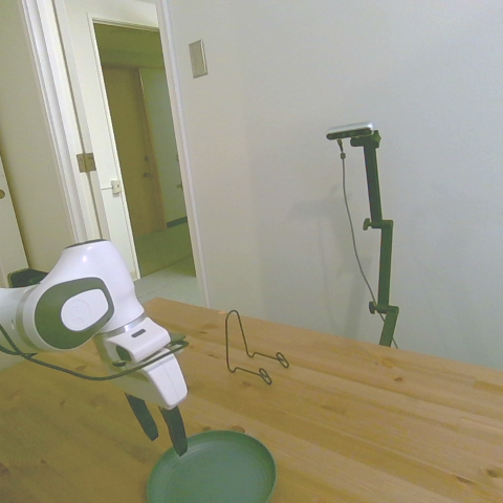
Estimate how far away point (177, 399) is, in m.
0.57
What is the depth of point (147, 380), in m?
0.59
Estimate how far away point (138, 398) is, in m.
0.69
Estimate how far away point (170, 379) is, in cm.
57.2
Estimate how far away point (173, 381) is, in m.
0.57
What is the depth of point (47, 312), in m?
0.51
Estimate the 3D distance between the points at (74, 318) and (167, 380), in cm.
15.3
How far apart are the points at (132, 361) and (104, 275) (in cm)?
12.6
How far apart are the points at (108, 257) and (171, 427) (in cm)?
26.8
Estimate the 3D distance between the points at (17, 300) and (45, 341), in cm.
8.3
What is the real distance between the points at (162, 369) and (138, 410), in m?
0.17
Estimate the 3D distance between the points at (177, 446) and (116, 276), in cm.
27.5
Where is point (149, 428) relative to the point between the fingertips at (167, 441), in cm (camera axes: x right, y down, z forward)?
-3.3, -1.1, 2.6
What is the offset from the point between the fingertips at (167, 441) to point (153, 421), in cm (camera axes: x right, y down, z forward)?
-2.7, -1.9, 3.1
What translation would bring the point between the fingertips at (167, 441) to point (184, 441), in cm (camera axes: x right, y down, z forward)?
3.2, -1.7, -3.6
